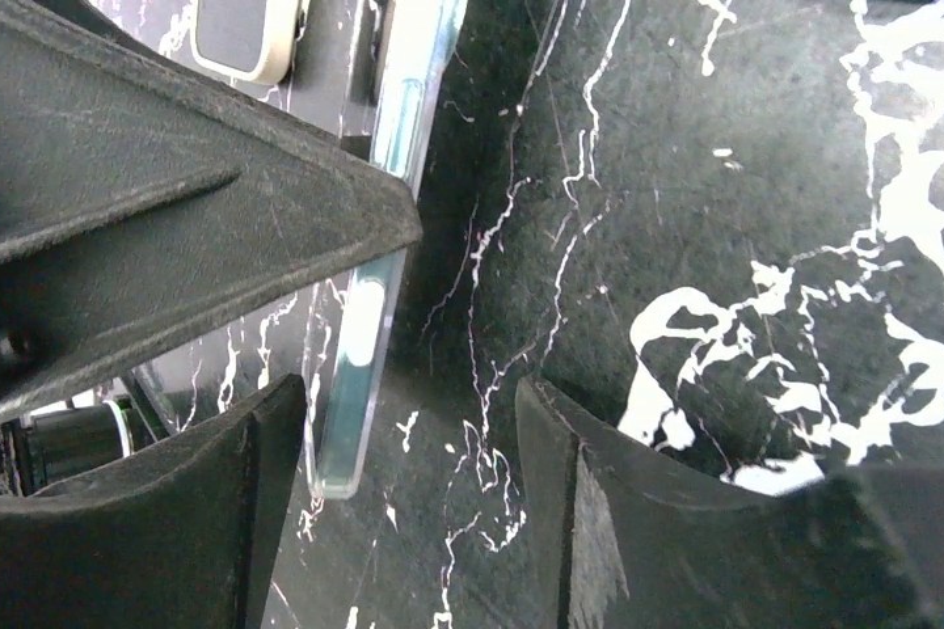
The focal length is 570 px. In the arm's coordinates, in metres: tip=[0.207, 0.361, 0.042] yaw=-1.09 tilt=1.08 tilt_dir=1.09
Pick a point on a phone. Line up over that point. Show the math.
Phone: pixel (245, 29)
Going straight down, the gripper lands at: (476, 375)
Gap right in the image ≈ -0.111 m
Gap up in the image ≈ 0.130 m
Image right, in the arm's axes = (cos(yaw), sin(yaw)) = (cos(-1.09), sin(-1.09)) = (0.462, -0.887)
Image up, in the arm's axes = (-sin(yaw), cos(yaw)) = (0.887, 0.462)
Move = gap right × image right + gap up × image up = -0.111 × (0.462, -0.887) + 0.130 × (0.887, 0.462) = (0.064, 0.159) m
Target = tip + move = (0.207, 0.361) + (0.064, 0.159) = (0.271, 0.520) m
Length of the move = √(0.064² + 0.159²) = 0.171 m
Lined up already (within 0.02 m)? 0.171 ≥ 0.02, so no
